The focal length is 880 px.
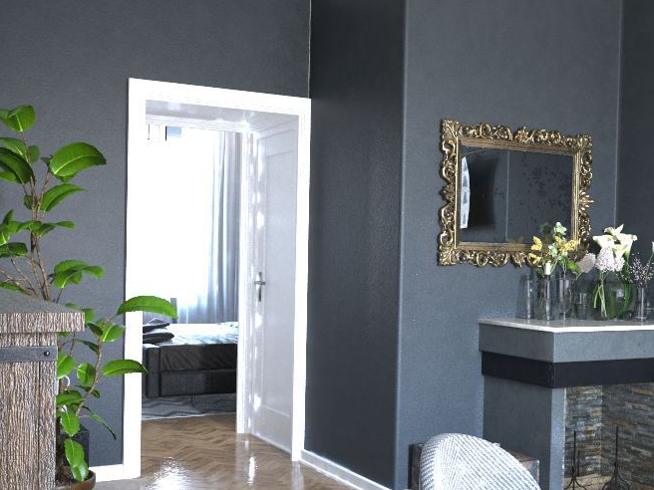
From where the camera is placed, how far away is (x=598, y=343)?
14.4 ft

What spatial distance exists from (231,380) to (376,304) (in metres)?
2.75

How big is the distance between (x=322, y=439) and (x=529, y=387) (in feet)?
4.67

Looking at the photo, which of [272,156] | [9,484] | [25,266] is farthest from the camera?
[272,156]

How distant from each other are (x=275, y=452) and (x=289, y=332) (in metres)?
0.79

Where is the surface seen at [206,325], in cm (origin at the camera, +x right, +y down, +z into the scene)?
(-115, 77, 850)

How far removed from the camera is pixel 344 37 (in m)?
5.18

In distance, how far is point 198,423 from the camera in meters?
6.70

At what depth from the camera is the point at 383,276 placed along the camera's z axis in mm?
4710

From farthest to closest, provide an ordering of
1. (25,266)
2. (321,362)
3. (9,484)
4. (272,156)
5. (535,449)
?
(272,156), (321,362), (25,266), (535,449), (9,484)

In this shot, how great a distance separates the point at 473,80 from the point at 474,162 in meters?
0.45

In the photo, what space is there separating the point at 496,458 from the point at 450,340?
230cm

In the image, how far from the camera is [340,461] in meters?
5.09

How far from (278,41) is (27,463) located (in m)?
4.12

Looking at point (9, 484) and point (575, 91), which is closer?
point (9, 484)

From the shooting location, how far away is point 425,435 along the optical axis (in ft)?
15.2

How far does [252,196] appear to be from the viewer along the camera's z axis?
6.39 metres

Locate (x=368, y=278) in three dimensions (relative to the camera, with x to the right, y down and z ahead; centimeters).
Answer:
(23, 18, 485)

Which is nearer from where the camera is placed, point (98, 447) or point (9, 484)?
point (9, 484)

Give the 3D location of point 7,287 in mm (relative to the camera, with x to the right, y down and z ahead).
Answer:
(-1369, 183, 3817)

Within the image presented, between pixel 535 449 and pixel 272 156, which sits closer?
pixel 535 449

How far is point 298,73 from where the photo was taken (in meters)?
5.56

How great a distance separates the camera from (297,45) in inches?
219
